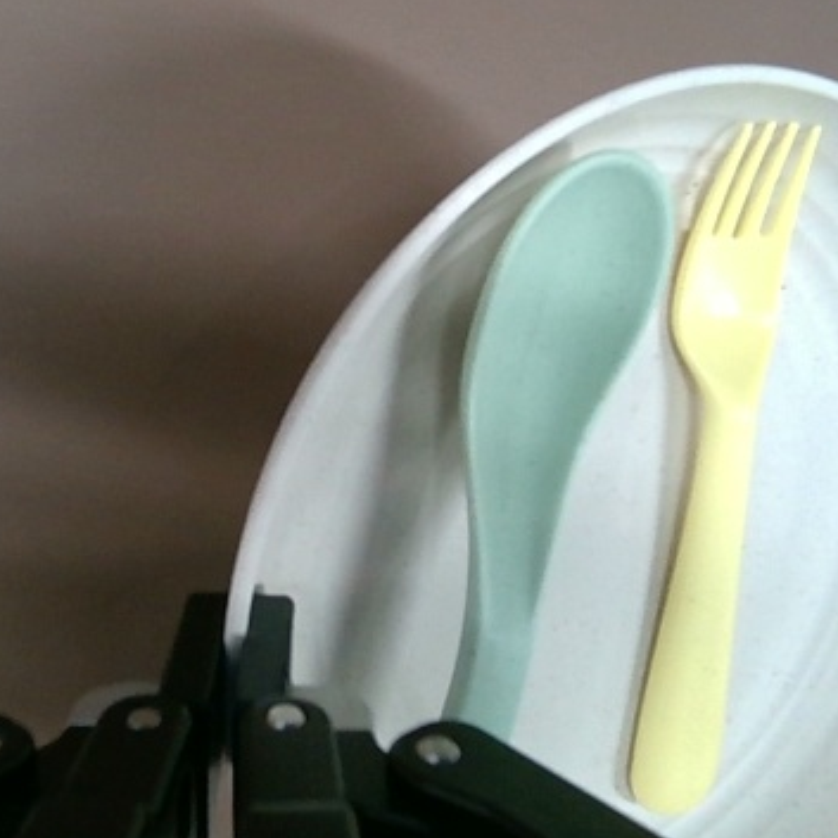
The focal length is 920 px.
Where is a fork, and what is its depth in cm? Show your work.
Location: (727, 286)
Edges: (651, 808), (761, 124)
Size in pixels = √((761 − 651)² + (808 − 124)²) = 693 px
Physical size ≈ 15.8 cm
Distance from the camera = focal length × physical size ÷ size in pixels = 920 × 15.8 ÷ 693 = 21.0 cm
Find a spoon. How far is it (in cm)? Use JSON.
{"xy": [580, 269], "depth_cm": 17.7}
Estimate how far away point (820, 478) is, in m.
0.230
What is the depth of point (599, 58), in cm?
27.0
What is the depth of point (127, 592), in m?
0.238
